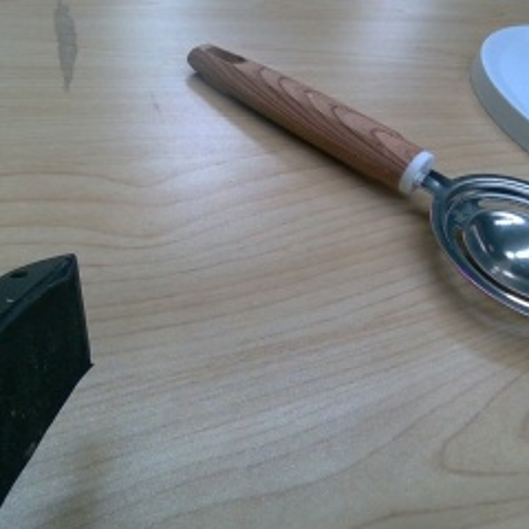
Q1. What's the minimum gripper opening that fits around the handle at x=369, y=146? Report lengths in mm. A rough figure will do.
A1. 18 mm

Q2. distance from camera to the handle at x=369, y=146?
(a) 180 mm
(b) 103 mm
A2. (a) 180 mm

